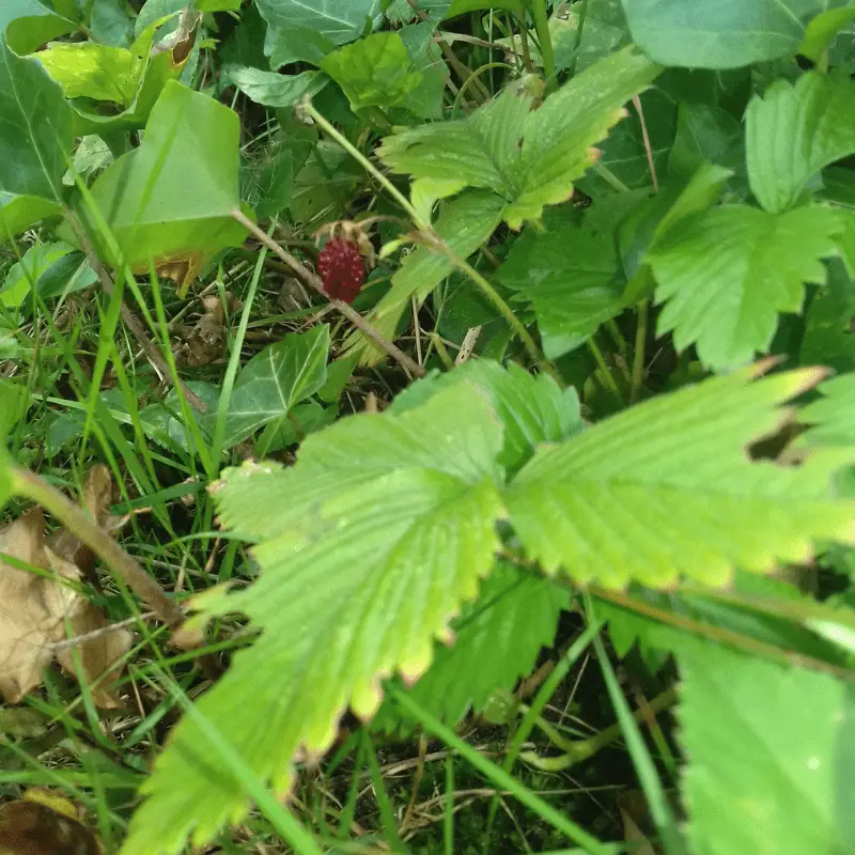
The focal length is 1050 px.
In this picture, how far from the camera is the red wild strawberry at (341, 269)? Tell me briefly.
Estimated at 221 millimeters.

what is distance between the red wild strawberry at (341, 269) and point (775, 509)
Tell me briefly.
Roughly 114 millimeters.

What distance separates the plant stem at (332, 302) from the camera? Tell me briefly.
About 224 millimeters from the camera.

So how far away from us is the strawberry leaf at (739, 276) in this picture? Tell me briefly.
Roughly 174 millimeters.

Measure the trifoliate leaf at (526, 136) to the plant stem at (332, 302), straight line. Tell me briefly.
Close to 54 millimeters.

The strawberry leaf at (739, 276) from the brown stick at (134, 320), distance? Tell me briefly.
Straight line: 135 millimeters.

